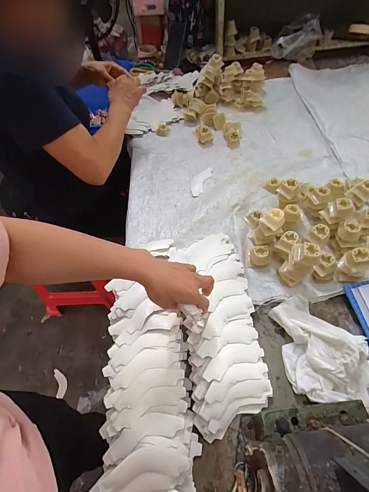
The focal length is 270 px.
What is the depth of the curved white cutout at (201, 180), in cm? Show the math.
Edges: (210, 167), (193, 197)
Actual span ~ 9.5 cm
Span in pixels = sqrt((210 - 193)**2 + (197 - 167)**2) = 34 px
Depth = focal length * actual span / span in pixels = 270 * 9.5 / 34 = 75.4 cm
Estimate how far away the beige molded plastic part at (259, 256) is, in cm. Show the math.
Edges: (259, 245), (259, 267)
Actual span ~ 4.8 cm
Span in pixels = 267 - 245 = 22 px
Depth = focal length * actual span / span in pixels = 270 * 4.8 / 22 = 58.9 cm
